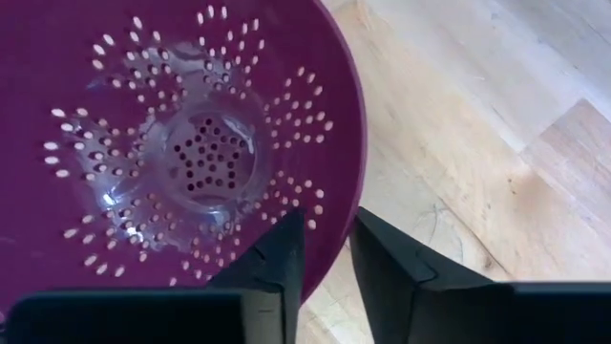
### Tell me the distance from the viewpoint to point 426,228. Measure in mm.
Its depth is about 159 millimeters.

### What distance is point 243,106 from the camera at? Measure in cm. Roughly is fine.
Close to 16 centimeters.

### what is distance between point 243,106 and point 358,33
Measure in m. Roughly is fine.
That's roughly 0.07 meters.

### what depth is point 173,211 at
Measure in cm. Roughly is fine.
Close to 16 centimeters.

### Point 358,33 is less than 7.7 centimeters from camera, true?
no

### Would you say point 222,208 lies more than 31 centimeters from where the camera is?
no

